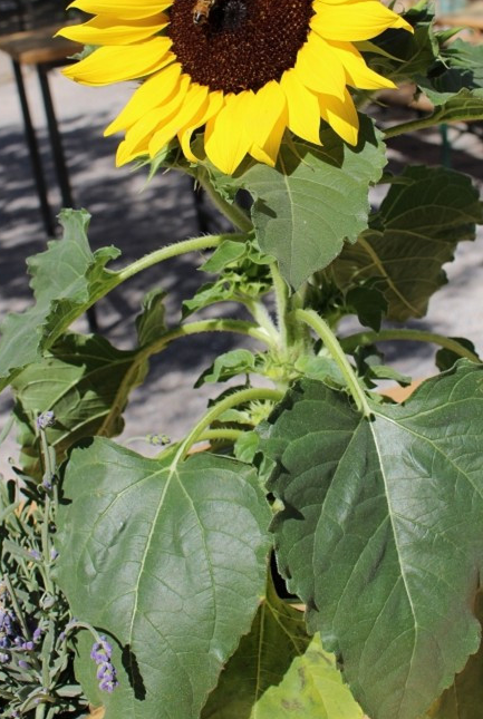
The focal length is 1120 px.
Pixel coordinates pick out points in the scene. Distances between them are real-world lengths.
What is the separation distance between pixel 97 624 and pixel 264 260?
0.37 m

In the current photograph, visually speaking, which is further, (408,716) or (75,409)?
(75,409)

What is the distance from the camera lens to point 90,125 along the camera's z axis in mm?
8223

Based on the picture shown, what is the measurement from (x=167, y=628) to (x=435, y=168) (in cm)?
61

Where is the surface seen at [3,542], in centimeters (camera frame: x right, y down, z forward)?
(-22, 17, 104)

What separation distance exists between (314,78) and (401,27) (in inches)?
3.8

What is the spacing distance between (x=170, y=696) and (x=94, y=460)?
7.8 inches

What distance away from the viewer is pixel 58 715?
100 cm

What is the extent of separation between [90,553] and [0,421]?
3.12 m

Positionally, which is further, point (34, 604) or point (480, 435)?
point (34, 604)

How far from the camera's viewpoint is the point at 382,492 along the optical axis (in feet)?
2.86

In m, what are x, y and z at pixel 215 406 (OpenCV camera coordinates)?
(-0.02, 0.04, 1.07)

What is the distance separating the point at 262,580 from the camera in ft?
2.81

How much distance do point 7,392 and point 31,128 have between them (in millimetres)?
2260

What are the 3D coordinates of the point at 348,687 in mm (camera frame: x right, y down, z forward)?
(83, 252, 886)

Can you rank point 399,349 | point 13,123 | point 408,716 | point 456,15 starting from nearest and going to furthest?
point 408,716 → point 399,349 → point 456,15 → point 13,123

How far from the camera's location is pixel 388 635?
0.84 metres

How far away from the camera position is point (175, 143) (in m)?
0.94

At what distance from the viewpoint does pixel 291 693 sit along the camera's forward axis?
99 cm

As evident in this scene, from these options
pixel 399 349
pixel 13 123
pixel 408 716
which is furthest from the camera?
pixel 13 123

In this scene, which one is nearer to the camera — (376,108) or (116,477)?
(116,477)

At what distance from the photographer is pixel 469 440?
2.85 feet

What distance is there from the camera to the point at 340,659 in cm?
83
